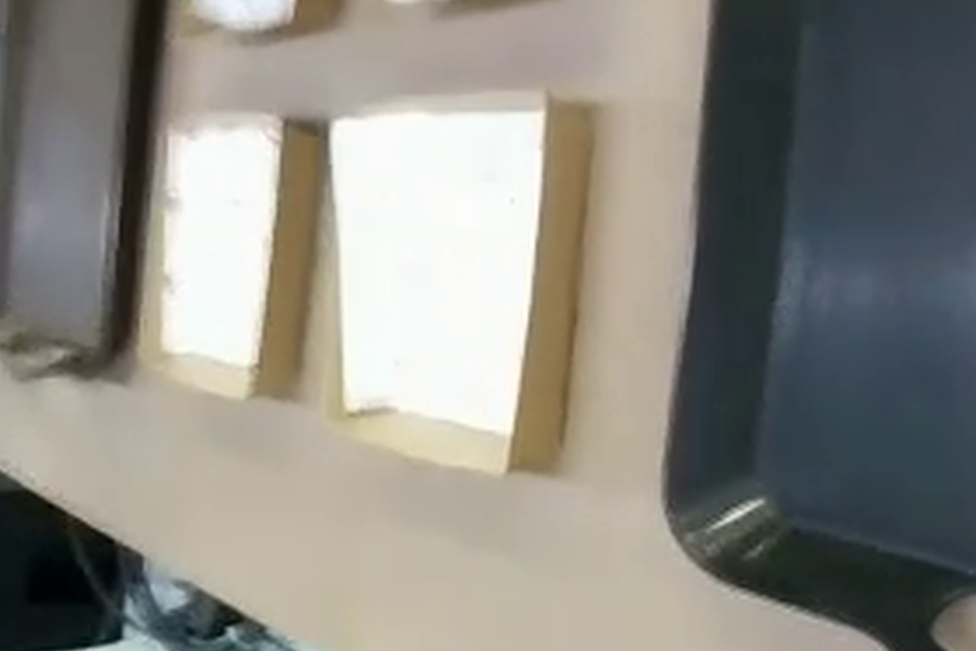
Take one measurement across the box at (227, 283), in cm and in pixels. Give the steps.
Physical size ~ 14.7 cm
Edge pixels: (215, 392), (247, 117)
Size in the image = sqrt((247 - 215)**2 + (392 - 117)**2) = 277 px
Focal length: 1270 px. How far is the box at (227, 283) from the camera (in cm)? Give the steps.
Distance from the camera = focal length * physical size / size in the image = 1270 * 14.7 / 277 = 67.4 cm
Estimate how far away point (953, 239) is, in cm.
34.8
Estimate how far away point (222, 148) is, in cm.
67.3
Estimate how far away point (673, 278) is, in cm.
44.4
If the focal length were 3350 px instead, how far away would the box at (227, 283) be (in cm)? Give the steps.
Distance from the camera = focal length * physical size / size in the image = 3350 * 14.7 / 277 = 177.8 cm
